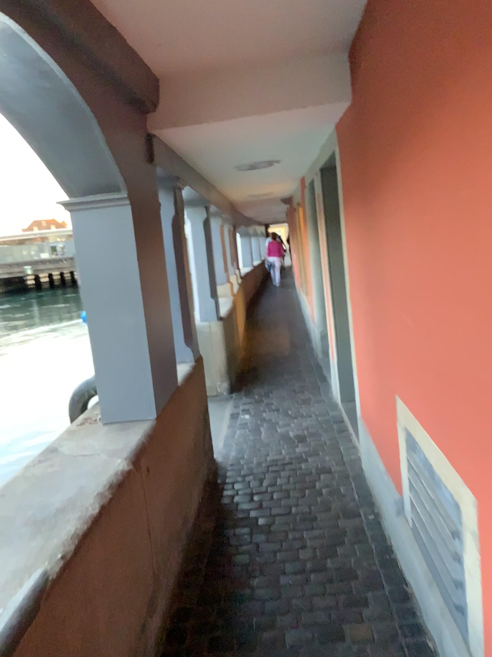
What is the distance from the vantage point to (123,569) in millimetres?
1755

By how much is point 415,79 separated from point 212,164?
2821mm

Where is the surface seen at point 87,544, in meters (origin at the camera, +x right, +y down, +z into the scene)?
(-0.44, 0.62, 1.52)

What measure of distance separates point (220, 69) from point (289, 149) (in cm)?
144

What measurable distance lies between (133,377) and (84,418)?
306 millimetres

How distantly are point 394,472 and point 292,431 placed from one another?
1689mm

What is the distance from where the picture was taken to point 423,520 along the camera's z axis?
1.94 m

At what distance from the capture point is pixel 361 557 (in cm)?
242

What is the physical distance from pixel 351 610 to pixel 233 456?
1772mm

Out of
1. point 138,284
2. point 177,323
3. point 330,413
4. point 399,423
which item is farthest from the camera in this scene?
point 330,413

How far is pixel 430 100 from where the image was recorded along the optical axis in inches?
51.6

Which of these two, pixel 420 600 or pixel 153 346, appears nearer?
pixel 420 600

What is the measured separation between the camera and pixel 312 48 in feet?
7.89

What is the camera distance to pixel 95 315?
7.69 feet

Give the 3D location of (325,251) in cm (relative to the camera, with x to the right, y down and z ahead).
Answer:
(67, -58, 457)

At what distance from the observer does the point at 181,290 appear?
136 inches

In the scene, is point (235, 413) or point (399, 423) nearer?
point (399, 423)

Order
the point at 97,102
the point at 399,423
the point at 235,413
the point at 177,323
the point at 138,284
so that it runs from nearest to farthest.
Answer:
the point at 97,102 < the point at 399,423 < the point at 138,284 < the point at 177,323 < the point at 235,413

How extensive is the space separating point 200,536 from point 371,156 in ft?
6.43

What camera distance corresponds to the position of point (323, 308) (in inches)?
185

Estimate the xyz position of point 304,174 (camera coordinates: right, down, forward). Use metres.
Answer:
(0.53, -1.29, 4.84)

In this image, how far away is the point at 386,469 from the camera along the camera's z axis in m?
2.57

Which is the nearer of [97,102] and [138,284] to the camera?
[97,102]
